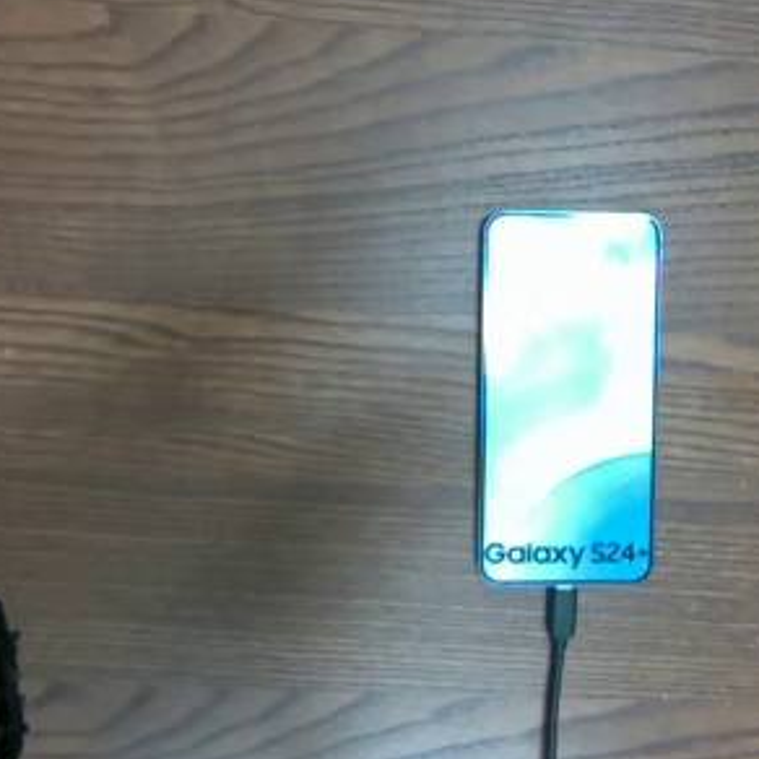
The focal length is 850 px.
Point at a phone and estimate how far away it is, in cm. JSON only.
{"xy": [573, 263], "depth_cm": 35.5}
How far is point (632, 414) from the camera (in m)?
0.359
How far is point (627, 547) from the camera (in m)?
0.360
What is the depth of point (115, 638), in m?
0.357
